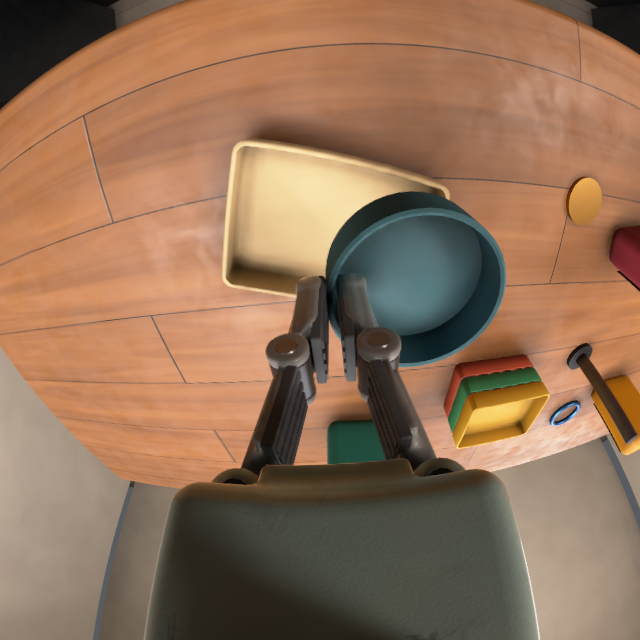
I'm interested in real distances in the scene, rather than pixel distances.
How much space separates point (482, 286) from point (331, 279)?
0.085m

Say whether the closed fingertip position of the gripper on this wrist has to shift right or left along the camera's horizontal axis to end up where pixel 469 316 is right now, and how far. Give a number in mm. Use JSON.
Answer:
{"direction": "right", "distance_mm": 77}

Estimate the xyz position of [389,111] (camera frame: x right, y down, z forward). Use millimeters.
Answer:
(52, -155, 191)

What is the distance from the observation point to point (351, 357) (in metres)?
0.111

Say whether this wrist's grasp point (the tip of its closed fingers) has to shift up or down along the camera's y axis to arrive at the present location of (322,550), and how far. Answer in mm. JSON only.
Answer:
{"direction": "down", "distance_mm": 41}

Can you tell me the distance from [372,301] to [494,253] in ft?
0.227

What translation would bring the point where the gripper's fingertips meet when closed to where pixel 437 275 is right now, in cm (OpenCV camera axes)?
(5.6, -2.1, 1.8)

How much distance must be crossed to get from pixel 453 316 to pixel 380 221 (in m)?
0.087

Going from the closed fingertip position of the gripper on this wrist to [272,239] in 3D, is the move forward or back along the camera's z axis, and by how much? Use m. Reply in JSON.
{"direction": "forward", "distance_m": 0.116}

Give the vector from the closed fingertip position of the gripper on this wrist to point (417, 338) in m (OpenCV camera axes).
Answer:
(0.052, 0.013, 0.040)

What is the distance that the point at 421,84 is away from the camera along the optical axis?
0.576ft

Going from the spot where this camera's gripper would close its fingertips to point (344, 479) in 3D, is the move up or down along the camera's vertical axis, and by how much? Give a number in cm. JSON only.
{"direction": "down", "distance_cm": 3.5}

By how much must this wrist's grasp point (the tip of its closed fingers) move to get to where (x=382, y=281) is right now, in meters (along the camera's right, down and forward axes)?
(0.027, -0.017, 0.021)

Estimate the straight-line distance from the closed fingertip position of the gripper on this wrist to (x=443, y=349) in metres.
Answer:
0.070

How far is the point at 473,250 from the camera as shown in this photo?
14.4 centimetres

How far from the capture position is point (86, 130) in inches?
7.14

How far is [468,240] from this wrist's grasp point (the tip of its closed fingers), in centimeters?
7.9

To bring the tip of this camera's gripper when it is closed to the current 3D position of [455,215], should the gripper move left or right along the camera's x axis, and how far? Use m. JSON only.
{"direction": "right", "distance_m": 0.048}

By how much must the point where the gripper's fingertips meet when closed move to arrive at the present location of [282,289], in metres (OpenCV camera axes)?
(-0.037, -0.023, 0.121)

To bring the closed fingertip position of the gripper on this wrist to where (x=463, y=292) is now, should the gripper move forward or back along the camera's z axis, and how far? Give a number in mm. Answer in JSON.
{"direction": "forward", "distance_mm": 24}
